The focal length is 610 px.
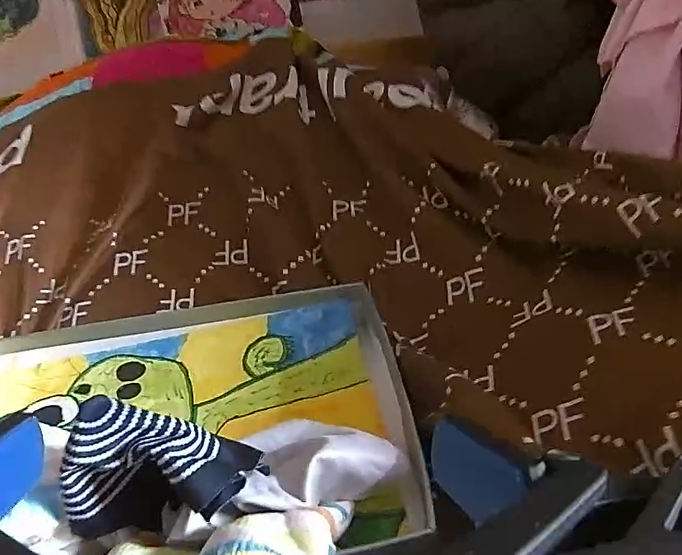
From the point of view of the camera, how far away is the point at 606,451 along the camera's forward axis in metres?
0.291

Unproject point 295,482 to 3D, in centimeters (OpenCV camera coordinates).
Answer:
(-1.9, 9.5, 27.5)

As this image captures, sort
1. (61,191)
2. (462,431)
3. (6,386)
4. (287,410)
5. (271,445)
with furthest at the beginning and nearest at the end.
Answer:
(61,191)
(6,386)
(287,410)
(271,445)
(462,431)

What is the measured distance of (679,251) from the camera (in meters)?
0.346

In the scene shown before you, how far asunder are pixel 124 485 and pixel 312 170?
1.238ft

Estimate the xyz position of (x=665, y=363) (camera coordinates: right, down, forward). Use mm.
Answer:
(186, 48, 310)

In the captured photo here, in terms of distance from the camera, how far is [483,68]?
2.296 ft

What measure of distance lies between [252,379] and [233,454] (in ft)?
0.544

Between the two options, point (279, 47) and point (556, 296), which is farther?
point (279, 47)

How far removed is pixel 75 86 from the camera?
0.693 m

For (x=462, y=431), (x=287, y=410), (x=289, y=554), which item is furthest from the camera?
(x=287, y=410)

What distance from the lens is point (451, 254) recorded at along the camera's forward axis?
0.496 metres

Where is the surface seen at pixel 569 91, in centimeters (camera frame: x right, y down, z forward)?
(25.5, -19.8, 61.5)

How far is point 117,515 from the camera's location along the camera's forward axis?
270 mm

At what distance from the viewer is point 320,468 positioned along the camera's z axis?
0.939 ft

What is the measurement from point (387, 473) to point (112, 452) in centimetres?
13.8

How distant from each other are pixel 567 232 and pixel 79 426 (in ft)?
1.112

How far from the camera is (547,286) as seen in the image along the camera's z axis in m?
0.427

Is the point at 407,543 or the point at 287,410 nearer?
the point at 407,543

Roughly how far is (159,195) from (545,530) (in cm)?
56.2

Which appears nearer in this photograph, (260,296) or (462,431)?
(462,431)

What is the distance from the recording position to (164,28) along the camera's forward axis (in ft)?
3.259

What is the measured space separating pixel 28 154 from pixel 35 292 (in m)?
0.204
